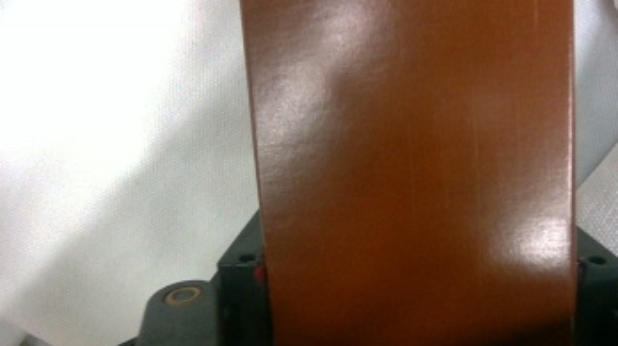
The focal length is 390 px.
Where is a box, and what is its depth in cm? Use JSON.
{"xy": [418, 204], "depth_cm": 6.7}
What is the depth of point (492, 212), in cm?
6.7
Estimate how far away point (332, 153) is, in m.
0.066
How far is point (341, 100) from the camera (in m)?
0.065
